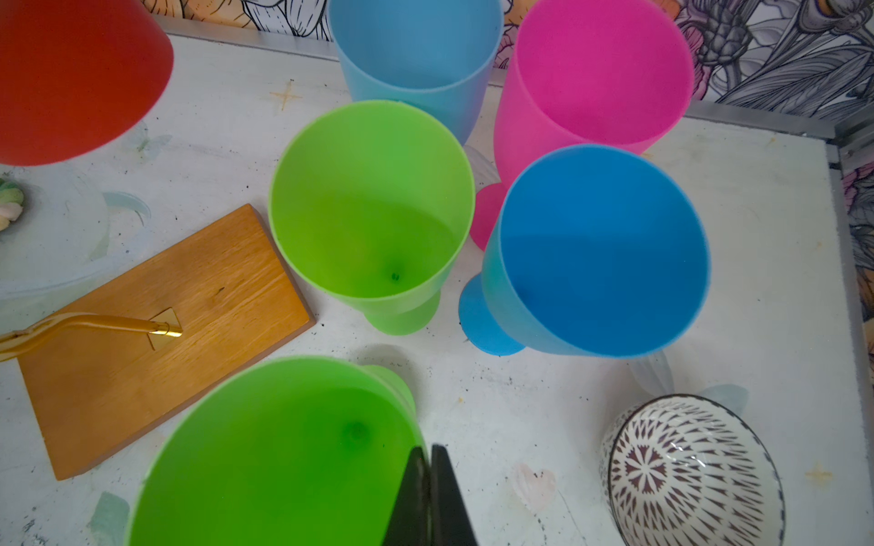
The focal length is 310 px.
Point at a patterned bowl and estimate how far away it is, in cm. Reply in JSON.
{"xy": [690, 480], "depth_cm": 23.6}
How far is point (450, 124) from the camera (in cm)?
15.5
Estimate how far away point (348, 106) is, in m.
0.13
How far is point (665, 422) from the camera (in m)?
0.24
